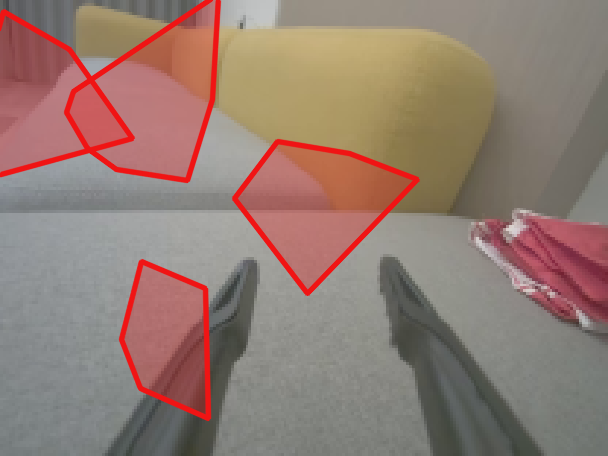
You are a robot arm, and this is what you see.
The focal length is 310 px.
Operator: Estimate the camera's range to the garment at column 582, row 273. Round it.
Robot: About 28 cm.
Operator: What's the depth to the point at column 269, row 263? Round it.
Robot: About 26 cm.
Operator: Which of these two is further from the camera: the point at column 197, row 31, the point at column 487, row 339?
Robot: The point at column 197, row 31.
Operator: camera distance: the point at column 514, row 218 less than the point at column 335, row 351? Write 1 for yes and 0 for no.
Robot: 0
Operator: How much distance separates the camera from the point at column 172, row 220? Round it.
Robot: About 30 cm.
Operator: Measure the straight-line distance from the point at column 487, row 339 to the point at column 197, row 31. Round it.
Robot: About 216 cm.
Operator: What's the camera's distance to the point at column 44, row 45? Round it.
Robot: About 259 cm.
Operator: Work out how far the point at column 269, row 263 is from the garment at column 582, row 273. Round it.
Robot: About 30 cm.
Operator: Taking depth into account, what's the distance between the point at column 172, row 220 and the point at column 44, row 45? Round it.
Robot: About 339 cm.
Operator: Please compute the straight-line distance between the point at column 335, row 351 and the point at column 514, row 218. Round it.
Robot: About 31 cm.
